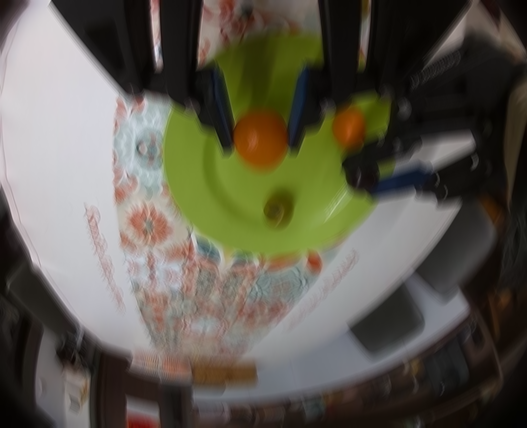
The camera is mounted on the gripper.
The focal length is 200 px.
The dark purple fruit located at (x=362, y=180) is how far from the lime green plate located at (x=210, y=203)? 13.0 centimetres.
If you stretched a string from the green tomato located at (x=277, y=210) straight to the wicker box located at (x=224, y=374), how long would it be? 78.1 centimetres.
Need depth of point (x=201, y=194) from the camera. 17.3 centimetres.
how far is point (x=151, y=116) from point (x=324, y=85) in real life 14.2 centimetres.
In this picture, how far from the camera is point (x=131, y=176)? 16.9 centimetres.
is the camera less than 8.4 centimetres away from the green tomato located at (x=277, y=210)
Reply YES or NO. NO.
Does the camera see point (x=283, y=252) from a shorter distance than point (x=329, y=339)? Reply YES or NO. YES.
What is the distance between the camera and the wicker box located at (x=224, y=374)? 56.5 centimetres.
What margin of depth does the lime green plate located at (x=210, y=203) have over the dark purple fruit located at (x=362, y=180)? 4.2 centimetres.
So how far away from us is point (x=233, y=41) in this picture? 12.0 centimetres.
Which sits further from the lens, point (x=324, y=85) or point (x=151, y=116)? Point (x=151, y=116).
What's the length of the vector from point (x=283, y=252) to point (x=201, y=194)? 11.1 centimetres.
